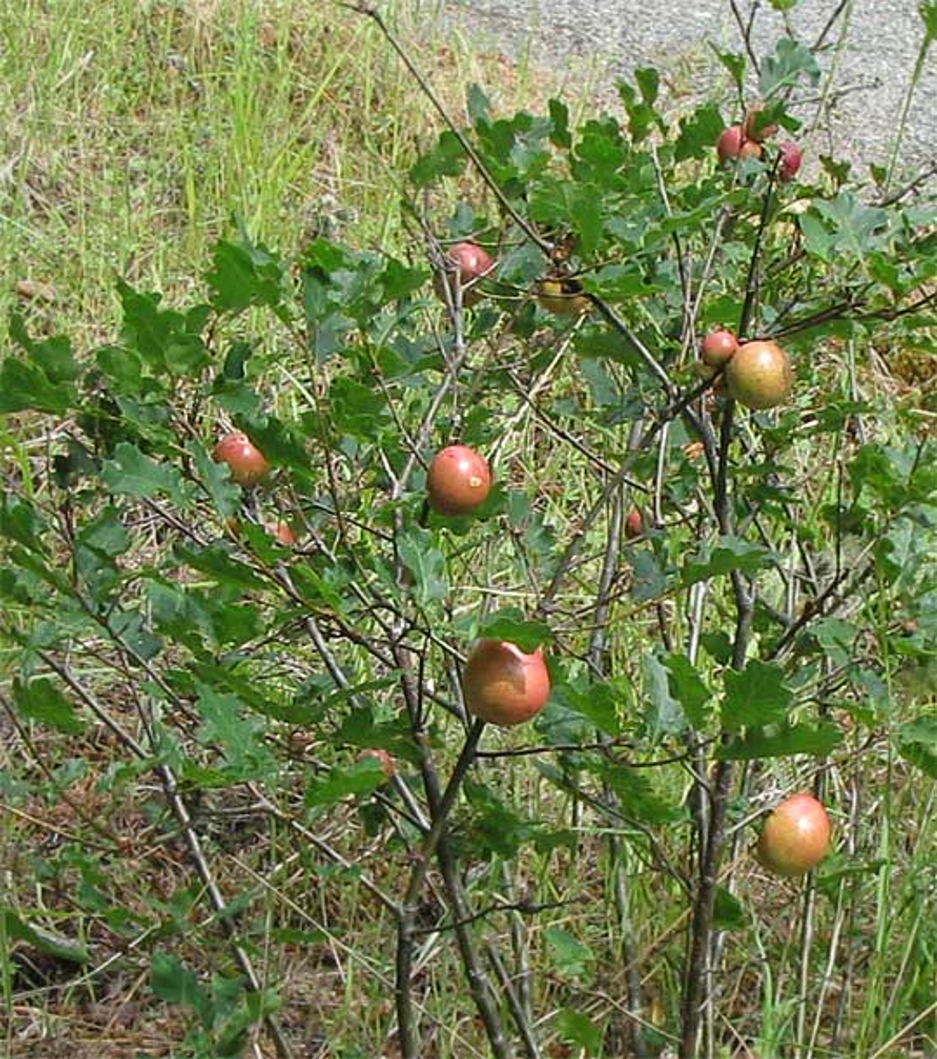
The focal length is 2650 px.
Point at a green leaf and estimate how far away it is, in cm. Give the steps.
Pixel: (783, 742)
Opposite edges: (717, 750), (842, 735)
Size in the image = √((842 - 717)² + (750 - 735)²) = 126 px
True size ≈ 9.5 cm
Distance = focal length · true size / size in the image = 2650 · 9.5 / 126 = 199.8 cm
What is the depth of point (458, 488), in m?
2.025
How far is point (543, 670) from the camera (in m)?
2.012
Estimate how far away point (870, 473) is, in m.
2.216
